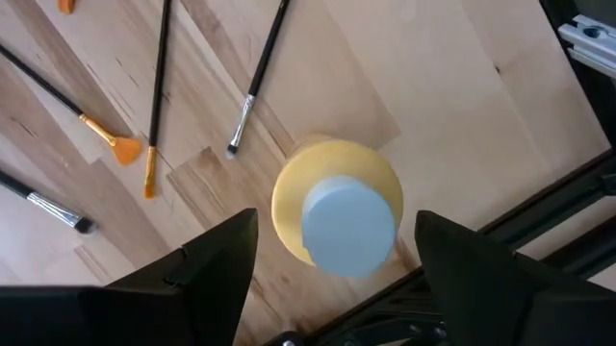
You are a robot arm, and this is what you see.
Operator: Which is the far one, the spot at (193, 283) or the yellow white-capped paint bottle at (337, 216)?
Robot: the yellow white-capped paint bottle at (337, 216)
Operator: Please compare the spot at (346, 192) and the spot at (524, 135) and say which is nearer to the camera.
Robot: the spot at (346, 192)
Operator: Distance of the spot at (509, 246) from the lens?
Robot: 264 millimeters
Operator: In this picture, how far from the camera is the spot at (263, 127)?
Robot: 250 millimeters
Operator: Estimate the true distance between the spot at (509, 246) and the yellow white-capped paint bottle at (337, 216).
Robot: 244 millimeters
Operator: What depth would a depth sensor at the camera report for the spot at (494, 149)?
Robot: 264 millimeters
